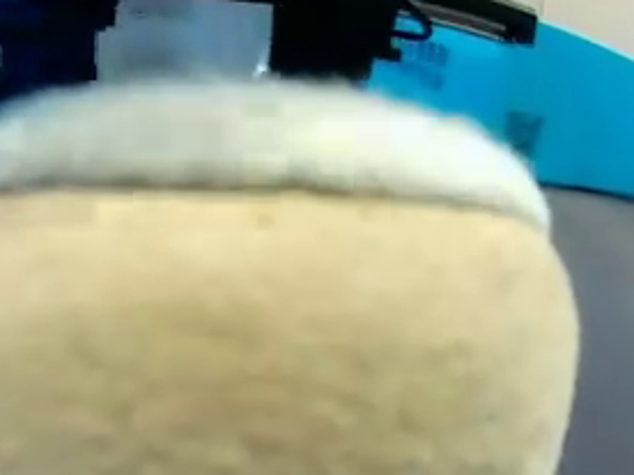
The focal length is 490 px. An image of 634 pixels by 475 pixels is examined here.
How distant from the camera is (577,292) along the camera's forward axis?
259 mm

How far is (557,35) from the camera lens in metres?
0.341

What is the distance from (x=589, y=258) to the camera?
0.997 feet

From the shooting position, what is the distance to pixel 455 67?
0.405 m

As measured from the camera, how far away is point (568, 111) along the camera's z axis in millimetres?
381

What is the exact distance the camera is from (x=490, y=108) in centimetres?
36.9

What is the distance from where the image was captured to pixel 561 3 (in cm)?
195.3

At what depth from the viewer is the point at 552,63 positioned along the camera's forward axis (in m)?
0.353

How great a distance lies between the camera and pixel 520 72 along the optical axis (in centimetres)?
35.1
